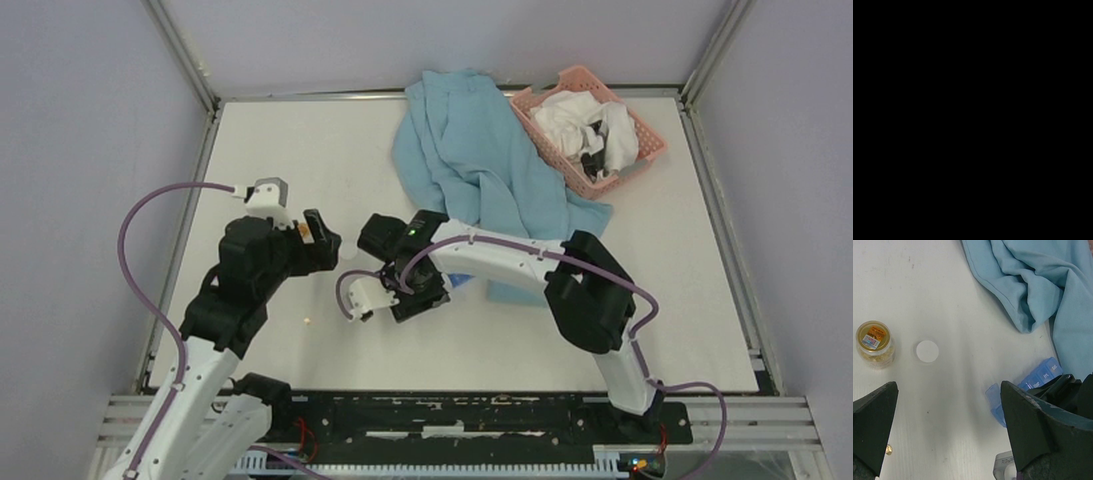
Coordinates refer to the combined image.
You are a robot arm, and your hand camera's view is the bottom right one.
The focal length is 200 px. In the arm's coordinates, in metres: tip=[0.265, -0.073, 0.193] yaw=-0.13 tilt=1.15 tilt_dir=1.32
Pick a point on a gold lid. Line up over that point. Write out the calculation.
Gold lid: at (874, 342)
Where the gripper would land: (920, 398)
Gap right in the picture ≈ -0.066 m
Gap up in the picture ≈ 0.058 m
Picture right, in the arm's axes = (cos(yaw), sin(yaw)) = (cos(-0.13), sin(-0.13)) = (0.992, -0.130)
Picture up, in the arm's axes = (-sin(yaw), cos(yaw)) = (0.130, 0.992)
Move = gap right × picture right + gap up × picture up = -0.066 × (0.992, -0.130) + 0.058 × (0.130, 0.992) = (-0.058, 0.066) m
New position = tip + move = (0.265, -0.073) + (-0.058, 0.066) = (0.207, -0.007) m
Distance to move = √((-0.058)² + 0.066²) = 0.088 m
Lined up before moving (within 0.02 m)? 0.088 ≥ 0.02, so no
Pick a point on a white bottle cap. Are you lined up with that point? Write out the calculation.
White bottle cap: at (927, 350)
Where the gripper would land: (920, 398)
Gap right in the picture ≈ 0.008 m
Gap up in the picture ≈ 0.082 m
Picture right, in the arm's axes = (cos(yaw), sin(yaw)) = (cos(-0.13), sin(-0.13)) = (0.992, -0.130)
Picture up, in the arm's axes = (-sin(yaw), cos(yaw)) = (0.130, 0.992)
Move = gap right × picture right + gap up × picture up = 0.008 × (0.992, -0.130) + 0.082 × (0.130, 0.992) = (0.019, 0.080) m
New position = tip + move = (0.265, -0.073) + (0.019, 0.080) = (0.284, 0.007) m
Distance to move = √(0.019² + 0.080²) = 0.082 m
Lined up (within 0.02 m)? 0.082 ≥ 0.02, so no
